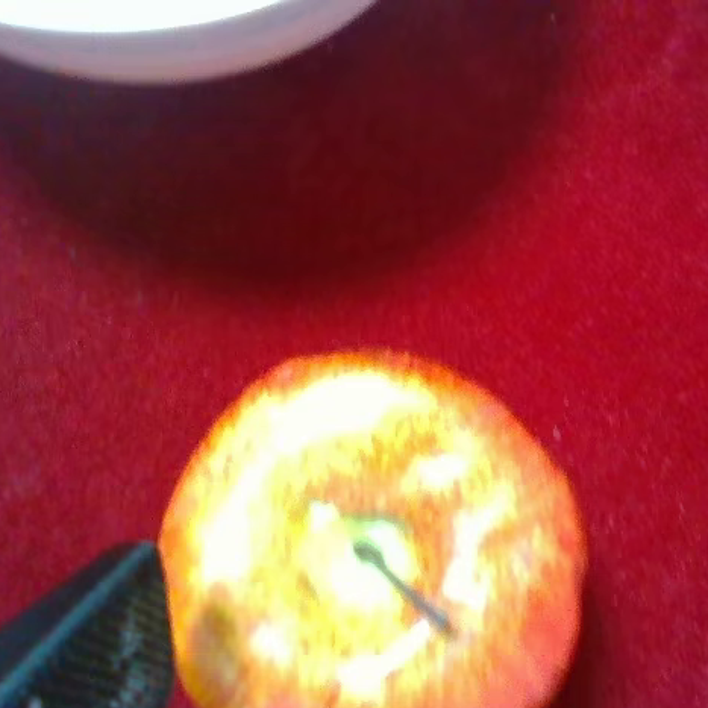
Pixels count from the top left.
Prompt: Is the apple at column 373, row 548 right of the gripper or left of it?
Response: Left.

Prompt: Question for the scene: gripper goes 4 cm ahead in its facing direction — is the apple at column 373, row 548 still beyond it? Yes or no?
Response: No.

